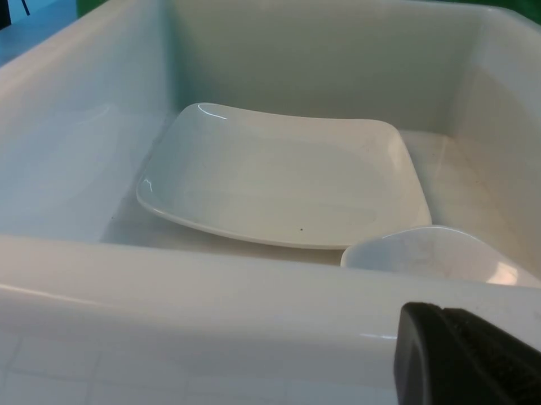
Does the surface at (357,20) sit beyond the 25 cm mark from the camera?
yes
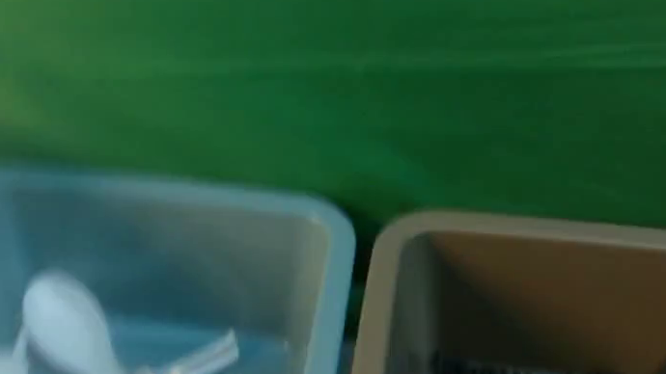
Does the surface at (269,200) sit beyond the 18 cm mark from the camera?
yes
